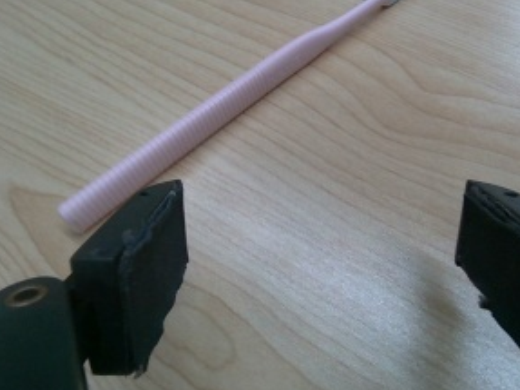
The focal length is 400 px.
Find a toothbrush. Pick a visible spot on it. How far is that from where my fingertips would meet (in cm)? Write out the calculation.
Where the fingertips would meet: at (318, 203), depth ≈ 11.2 cm
Toothbrush: at (136, 167), depth ≈ 13.8 cm
Ahead = object depth − fingertip depth = 13.8 − 11.2 = 2.6 cm
Right of the fingertips ≈ -6.2 cm
Down from the fingertips ≈ -1.1 cm
Total distance = √(ahead² + right² + down²) = √(2.6² + (-6.2)² + (-1.1)²) = 6.8 cm
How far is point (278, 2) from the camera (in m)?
0.191
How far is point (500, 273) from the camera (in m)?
0.077
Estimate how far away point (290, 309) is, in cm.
11.5
